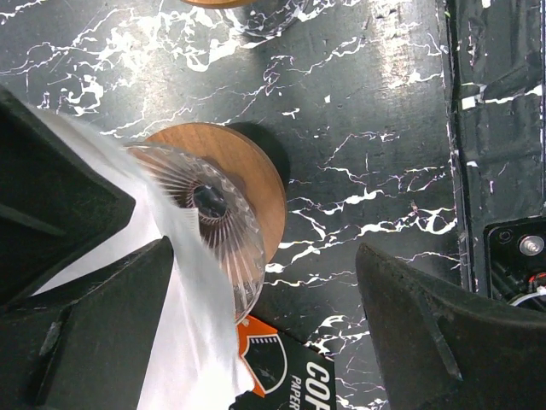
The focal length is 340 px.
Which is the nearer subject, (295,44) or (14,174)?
(14,174)

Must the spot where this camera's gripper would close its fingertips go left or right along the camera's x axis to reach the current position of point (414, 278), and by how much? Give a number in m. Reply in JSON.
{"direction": "right", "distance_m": 0.045}

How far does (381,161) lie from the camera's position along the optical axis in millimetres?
308

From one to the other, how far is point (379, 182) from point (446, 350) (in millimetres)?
256

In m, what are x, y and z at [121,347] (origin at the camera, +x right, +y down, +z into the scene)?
(-0.043, 0.042, 0.099)

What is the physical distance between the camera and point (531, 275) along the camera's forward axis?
0.316 meters

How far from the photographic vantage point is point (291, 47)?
29.0cm

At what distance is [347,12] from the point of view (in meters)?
0.275

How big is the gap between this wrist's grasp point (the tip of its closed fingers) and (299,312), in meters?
0.246

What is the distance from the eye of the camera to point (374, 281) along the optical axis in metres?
0.124

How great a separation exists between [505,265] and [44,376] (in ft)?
1.222

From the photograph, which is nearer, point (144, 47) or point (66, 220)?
point (66, 220)

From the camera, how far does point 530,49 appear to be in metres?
0.265

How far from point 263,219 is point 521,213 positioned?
0.869 ft

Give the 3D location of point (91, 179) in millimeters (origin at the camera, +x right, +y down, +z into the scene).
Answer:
(-58, -9, 110)

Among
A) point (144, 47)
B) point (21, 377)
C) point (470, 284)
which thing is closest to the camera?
point (21, 377)

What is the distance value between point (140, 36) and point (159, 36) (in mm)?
19

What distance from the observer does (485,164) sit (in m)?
0.298

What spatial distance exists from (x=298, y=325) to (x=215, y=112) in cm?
24.6

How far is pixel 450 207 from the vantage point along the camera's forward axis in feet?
1.023

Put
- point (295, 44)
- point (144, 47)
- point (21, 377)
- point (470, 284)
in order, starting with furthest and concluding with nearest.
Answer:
1. point (470, 284)
2. point (144, 47)
3. point (295, 44)
4. point (21, 377)

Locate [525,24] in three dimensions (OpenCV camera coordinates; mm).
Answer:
(203, -144, 261)

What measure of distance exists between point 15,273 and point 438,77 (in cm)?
31.3

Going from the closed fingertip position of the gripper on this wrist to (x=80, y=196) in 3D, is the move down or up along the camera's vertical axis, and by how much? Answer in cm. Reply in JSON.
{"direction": "up", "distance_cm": 2.2}

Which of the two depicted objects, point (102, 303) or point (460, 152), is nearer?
point (102, 303)

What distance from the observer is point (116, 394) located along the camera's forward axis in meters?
0.096

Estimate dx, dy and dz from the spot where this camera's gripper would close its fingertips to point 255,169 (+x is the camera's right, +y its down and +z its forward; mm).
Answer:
(-4, -39, 30)
